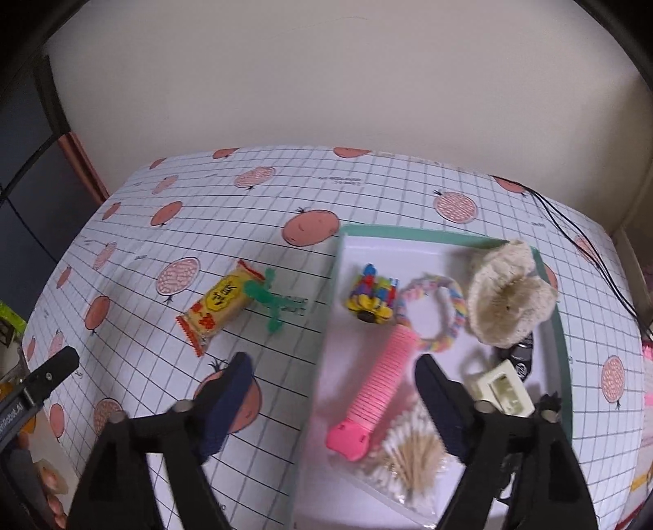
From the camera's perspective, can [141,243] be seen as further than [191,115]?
No

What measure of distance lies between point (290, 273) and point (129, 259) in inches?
10.70

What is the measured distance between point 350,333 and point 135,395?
225 mm

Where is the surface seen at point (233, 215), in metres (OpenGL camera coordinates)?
(-0.122, 0.098, -0.309)

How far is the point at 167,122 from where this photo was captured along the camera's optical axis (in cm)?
45.7

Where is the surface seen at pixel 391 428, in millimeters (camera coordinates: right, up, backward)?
(45, -95, -148)

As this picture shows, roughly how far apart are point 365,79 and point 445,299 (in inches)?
14.74

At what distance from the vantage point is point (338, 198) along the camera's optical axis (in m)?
0.299

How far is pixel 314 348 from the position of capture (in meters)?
0.198

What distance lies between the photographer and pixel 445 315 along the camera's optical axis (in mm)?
204

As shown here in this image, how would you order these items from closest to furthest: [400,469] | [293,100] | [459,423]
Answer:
[459,423] < [400,469] < [293,100]

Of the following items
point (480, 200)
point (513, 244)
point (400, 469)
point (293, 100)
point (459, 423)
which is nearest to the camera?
point (459, 423)

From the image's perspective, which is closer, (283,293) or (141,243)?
(283,293)

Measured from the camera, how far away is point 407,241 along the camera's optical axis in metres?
0.250

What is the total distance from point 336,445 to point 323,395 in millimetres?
42

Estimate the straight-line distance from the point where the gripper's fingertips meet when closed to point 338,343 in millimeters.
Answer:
72

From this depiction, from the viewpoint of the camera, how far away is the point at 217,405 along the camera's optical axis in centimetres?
7.2

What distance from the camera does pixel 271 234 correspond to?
0.276 m

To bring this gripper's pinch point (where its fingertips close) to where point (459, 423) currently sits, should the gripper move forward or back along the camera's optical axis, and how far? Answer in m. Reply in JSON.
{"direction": "back", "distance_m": 0.066}

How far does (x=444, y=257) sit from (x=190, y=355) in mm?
271

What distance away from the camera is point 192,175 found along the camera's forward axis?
1.350 feet

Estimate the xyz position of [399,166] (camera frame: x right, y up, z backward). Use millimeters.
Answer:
(111, 184, -332)

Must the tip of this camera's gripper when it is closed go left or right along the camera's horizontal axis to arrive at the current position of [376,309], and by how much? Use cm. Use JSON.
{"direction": "right", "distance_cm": 4.0}

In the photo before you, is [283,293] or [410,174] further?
[410,174]

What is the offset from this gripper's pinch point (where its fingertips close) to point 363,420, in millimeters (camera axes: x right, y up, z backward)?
(25, -54, -26)

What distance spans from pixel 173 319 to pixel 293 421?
0.163m

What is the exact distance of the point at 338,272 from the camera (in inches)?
9.31
